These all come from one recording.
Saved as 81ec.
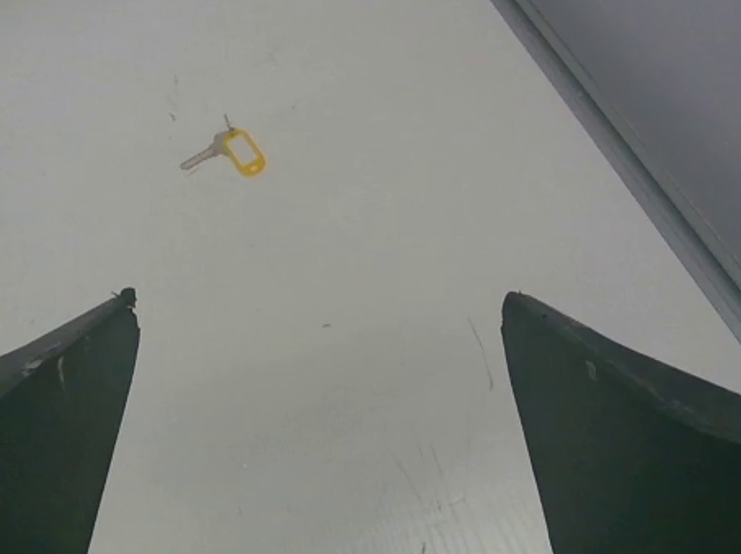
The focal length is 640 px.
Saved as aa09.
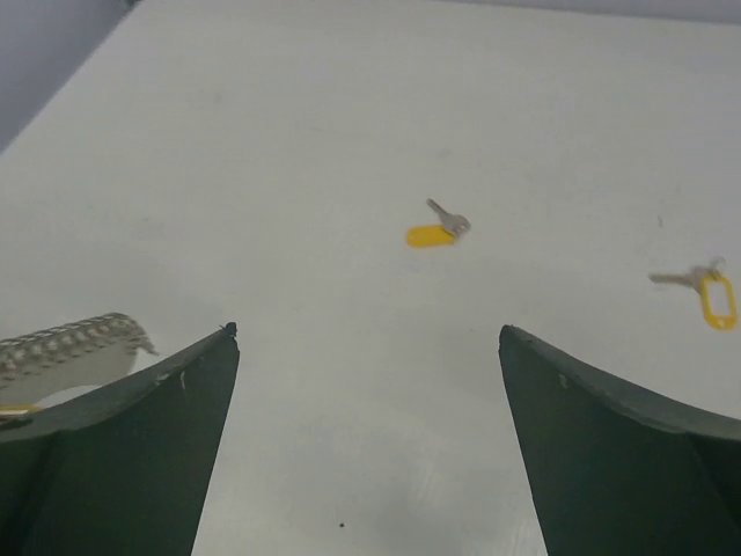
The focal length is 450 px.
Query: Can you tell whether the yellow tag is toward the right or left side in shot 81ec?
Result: left
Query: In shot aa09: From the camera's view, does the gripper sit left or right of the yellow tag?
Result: left
